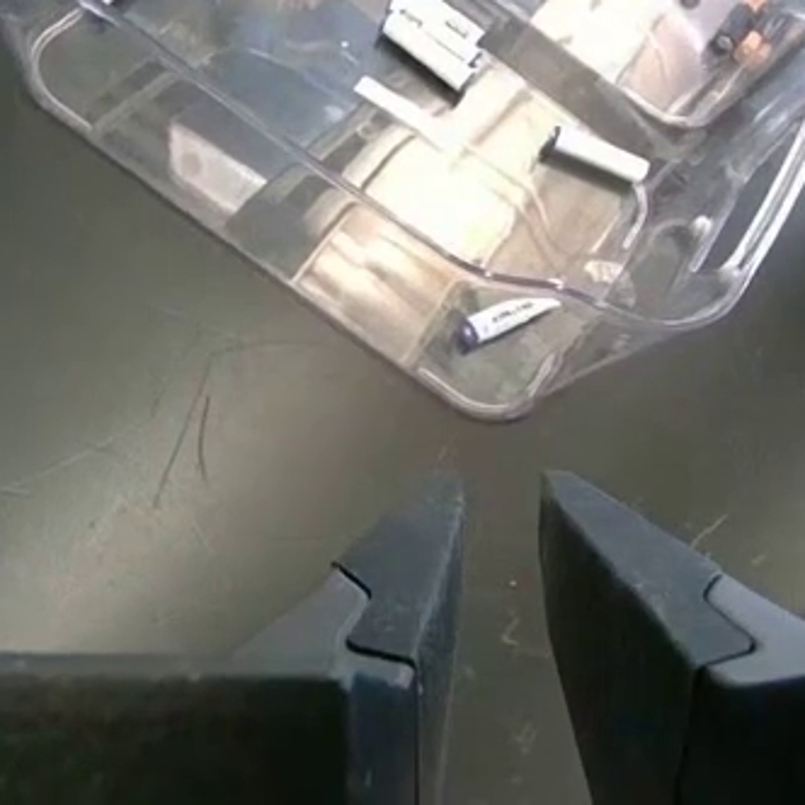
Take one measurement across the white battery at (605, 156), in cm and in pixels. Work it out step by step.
Real size ~ 4.3 cm
Opposite edges: (554, 135), (646, 173)
Apparent size = sqrt((646 - 554)**2 + (173 - 135)**2) = 100 px
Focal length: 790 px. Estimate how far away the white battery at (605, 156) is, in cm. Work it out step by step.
Depth = focal length * real size / apparent size = 790 * 4.3 / 100 = 34.0 cm
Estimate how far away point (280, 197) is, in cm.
28.4
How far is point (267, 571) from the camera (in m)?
0.238
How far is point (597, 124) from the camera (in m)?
0.338
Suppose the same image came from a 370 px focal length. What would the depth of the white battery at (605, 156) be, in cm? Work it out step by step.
Depth = focal length * real size / apparent size = 370 * 4.3 / 100 = 15.9 cm
